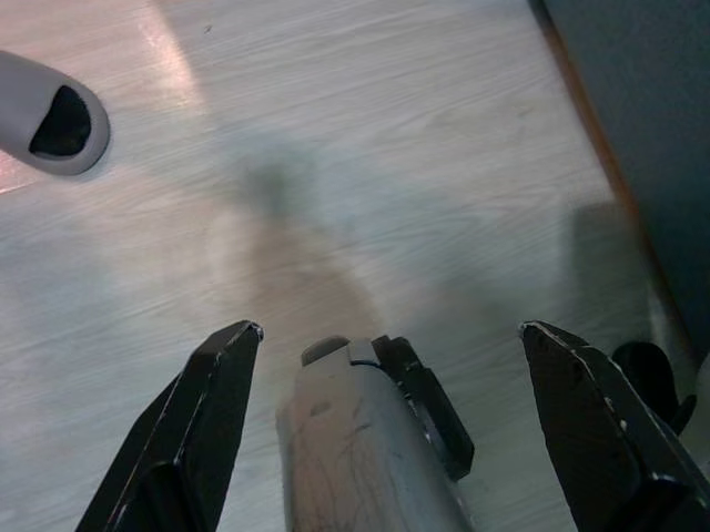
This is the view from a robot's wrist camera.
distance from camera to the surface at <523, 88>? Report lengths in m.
0.575 meters.
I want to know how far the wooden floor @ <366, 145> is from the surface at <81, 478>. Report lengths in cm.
49.1 centimeters.
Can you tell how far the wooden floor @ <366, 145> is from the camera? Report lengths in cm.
54.9 centimeters.
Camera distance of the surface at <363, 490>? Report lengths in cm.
13.9 centimeters.
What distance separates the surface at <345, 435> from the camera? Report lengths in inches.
6.6 inches.
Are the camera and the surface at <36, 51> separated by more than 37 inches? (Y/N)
N.
